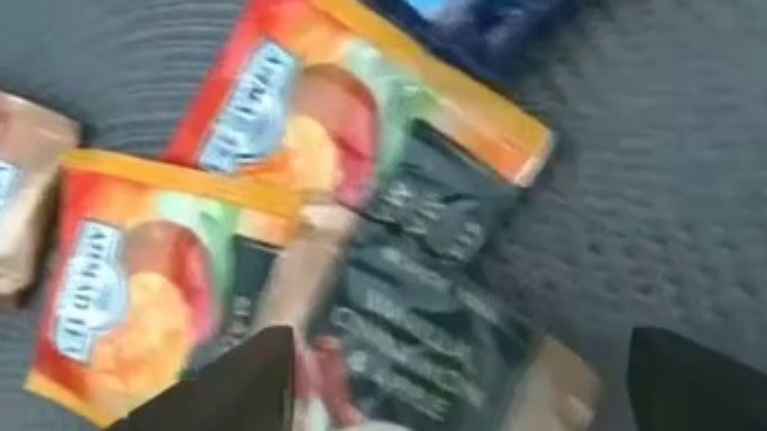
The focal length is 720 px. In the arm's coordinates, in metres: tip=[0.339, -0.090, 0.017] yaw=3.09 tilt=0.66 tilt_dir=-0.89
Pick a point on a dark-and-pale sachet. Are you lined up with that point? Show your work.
Dark-and-pale sachet: at (420, 352)
Going straight down, the gripper lands at: (502, 353)
Error right in the image: about -0.015 m
Error up in the image: about -0.001 m
Image right, in the arm's axes = (cos(yaw), sin(yaw)) = (cos(3.09), sin(3.09)) = (-0.999, 0.052)
Image up, in the arm's axes = (-sin(yaw), cos(yaw)) = (-0.052, -0.999)
Move = error right * image right + error up * image up = -0.015 * (-0.999, 0.052) + (-0.001) * (-0.052, -0.999) = (0.015, 0.000) m
New position = tip + move = (0.339, -0.090) + (0.015, 0.000) = (0.354, -0.090) m
Length of the move = sqrt(0.015^2 + 0.000^2) = 0.015 m
Lined up (within 0.02 m)? 0.015 < 0.02, so yes
